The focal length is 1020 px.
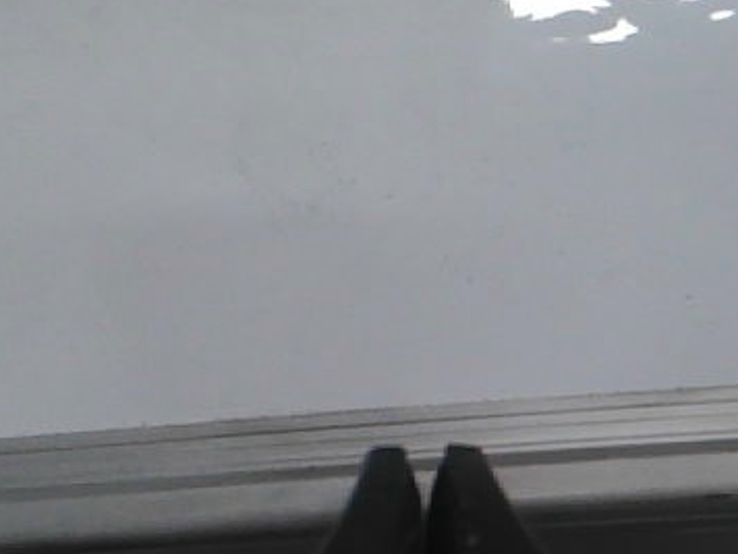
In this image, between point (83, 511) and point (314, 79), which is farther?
point (314, 79)

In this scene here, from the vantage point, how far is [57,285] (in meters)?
0.196

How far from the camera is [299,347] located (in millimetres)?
190

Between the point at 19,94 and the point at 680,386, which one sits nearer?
the point at 680,386

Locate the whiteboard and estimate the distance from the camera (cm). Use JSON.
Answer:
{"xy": [276, 106], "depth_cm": 19.9}

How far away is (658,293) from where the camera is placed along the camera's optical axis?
18.4 centimetres

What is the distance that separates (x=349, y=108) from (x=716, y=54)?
0.071 meters

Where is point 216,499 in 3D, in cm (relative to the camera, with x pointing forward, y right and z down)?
(17.0, -2.5, 3.6)

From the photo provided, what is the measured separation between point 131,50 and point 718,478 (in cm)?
13.6

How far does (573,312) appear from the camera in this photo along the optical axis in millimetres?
185

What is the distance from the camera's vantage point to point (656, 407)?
7.01 inches

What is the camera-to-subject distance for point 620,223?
186 mm

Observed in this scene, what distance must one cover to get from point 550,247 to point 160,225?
0.244 feet

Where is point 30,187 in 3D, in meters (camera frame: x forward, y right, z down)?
(0.202, -0.065, -0.017)

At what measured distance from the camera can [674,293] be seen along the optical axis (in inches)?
7.22

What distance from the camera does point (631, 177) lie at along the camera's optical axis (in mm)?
188

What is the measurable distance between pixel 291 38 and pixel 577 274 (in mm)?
73
